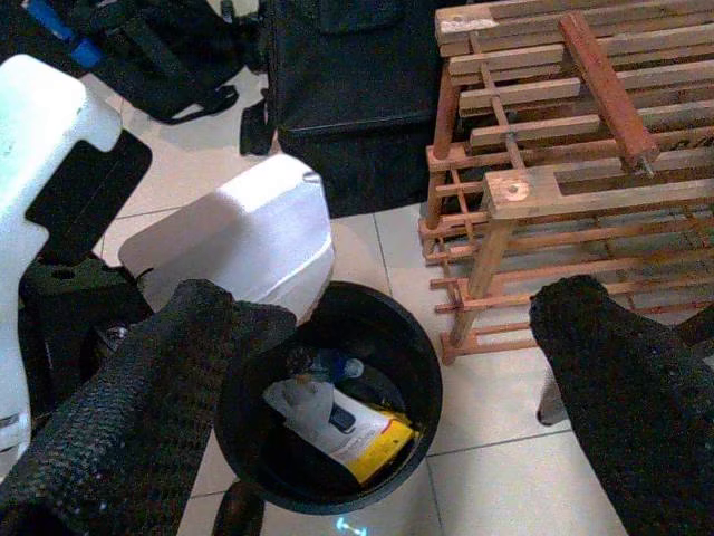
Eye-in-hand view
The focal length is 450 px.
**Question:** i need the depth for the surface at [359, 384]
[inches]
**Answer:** 25.8 in

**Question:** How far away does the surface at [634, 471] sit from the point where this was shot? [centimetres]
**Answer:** 6.9 cm

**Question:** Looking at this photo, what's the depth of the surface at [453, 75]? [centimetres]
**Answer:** 40.9 cm

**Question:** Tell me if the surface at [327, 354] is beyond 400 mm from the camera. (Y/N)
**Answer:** Y

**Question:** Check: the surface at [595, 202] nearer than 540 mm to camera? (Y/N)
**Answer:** Y

